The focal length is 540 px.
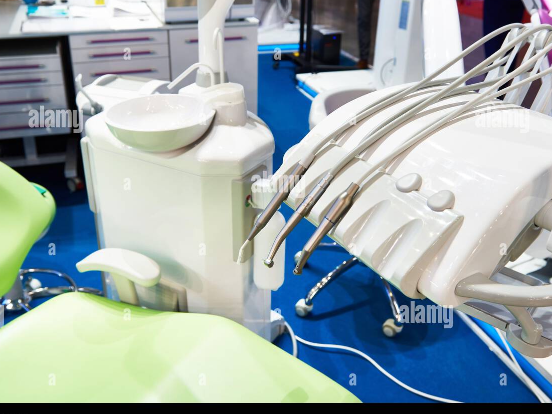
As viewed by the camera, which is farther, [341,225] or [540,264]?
[540,264]

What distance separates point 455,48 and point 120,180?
1.02m

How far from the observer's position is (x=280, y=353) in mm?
1245

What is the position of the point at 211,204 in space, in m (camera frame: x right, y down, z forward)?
(-0.17, -0.01, 1.46)

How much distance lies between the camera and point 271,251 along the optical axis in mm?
871

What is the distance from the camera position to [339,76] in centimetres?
503

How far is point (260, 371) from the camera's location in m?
1.18

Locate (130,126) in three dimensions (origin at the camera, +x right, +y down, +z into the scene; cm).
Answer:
(-38, -21, 142)

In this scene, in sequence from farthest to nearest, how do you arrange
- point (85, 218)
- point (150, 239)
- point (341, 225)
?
point (85, 218), point (150, 239), point (341, 225)

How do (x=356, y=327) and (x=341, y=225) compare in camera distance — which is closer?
(x=341, y=225)

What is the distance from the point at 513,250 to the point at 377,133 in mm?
270

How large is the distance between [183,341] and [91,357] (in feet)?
0.68

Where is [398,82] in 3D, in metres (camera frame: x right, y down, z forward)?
(0.84, -0.85, 3.71)

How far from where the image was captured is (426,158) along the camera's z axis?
0.81 meters

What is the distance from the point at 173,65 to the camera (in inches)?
129

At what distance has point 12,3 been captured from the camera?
12.2 ft

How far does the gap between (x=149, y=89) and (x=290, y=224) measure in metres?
1.28

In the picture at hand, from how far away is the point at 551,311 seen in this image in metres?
0.89

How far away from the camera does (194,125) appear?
1.37 metres

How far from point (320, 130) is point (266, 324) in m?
1.10

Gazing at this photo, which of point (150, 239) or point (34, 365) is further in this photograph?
point (150, 239)

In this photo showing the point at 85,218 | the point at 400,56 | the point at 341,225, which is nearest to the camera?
the point at 341,225

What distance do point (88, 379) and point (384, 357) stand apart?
1.18 metres
